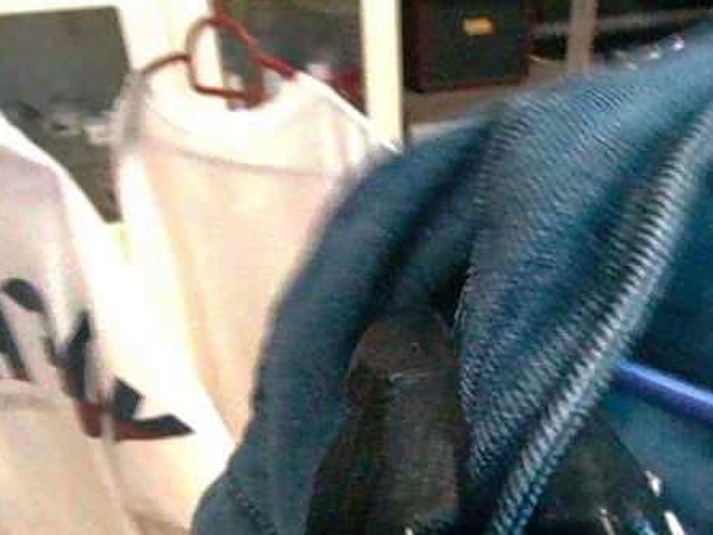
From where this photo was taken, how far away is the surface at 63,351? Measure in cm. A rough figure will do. Roughly 44 cm from the viewpoint.
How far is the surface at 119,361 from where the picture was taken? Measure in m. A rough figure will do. Maybe 0.44 m.
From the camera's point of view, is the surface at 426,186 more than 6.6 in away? no
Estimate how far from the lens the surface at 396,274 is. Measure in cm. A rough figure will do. 11 cm, roughly.
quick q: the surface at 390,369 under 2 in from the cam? no
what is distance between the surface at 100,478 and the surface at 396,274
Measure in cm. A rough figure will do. I'd say 50 cm.
